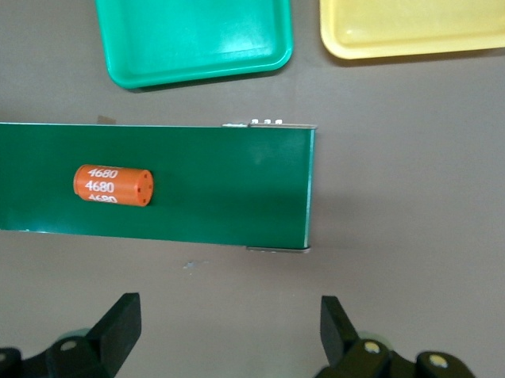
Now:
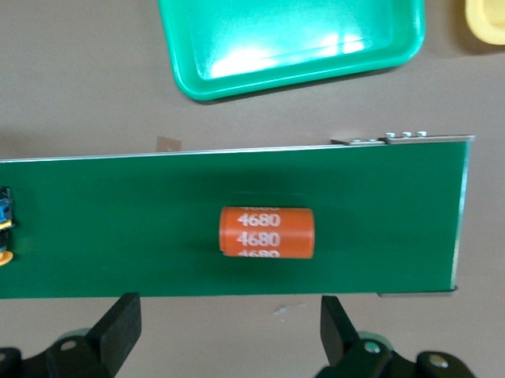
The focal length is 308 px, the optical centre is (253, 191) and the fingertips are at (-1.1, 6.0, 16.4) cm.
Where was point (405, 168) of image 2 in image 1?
[260, 146]
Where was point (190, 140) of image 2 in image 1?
[122, 119]
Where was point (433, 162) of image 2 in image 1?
[283, 143]
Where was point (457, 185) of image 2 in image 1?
[304, 163]
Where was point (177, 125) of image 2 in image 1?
[113, 107]
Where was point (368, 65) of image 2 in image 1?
[250, 68]
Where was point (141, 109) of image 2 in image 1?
[86, 93]
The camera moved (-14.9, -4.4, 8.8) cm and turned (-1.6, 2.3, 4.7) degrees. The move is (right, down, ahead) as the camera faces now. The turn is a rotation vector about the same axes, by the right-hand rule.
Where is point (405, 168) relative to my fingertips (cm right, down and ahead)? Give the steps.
In image 1: (260, 146)
Lens distortion: small
Corrected for the turn = (260, 146) rotated by (1.6, -2.3, -4.7) degrees = (244, 137)
Shift in x = 244 − 405 = -161 px
Pixels from centre = 244 − 253 = -9 px
Depth = (focal length × move right − pixels from centre × move ahead) / shift = (308 × (-14.9) − (-9) × 8.8) / (-161) = (-4589.2 − (-79.2)) / (-161) = -4510 / (-161) = 28.0 cm
Right of the camera = (x − centre x) × depth / focal length = (405 − 253) × 28.0 / 308 = 13.8 cm
Down from the camera = (y − centre y) × depth / focal length = (168 − 191) × 28.0 / 308 = -2.1 cm
From the fingertips = (right, down, depth) − fingertips = (13.8, -2.1, 28.0) − (-1.1, 6.0, 16.4) = (14.9, -8.1, 11.6) cm
Between the fingers? no
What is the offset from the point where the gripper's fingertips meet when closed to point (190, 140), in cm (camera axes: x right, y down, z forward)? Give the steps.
In image 1: (122, 119)
Lens distortion: small
Corrected for the turn = (122, 119) rotated by (1.6, -2.3, -4.7) degrees = (100, 120)
Shift in x = 100 − 190 = -90 px
Pixels from centre = 100 − 253 = -153 px
Depth = (focal length × move right − pixels from centre × move ahead) / shift = (308 × (-14.9) − (-153) × 8.8) / (-90) = (-4589.2 − (-1346.4)) / (-90) = -3242.8 / (-90) = 36.0 cm
Right of the camera = (x − centre x) × depth / focal length = (190 − 253) × 36.0 / 308 = -7.4 cm
Down from the camera = (y − centre y) × depth / focal length = (140 − 191) × 36.0 / 308 = -6.0 cm
From the fingertips = (right, down, depth) − fingertips = (-7.4, -6.0, 36.0) − (-1.1, 6.0, 16.4) = (-6.3, -12.0, 19.6) cm
Between the fingers? no
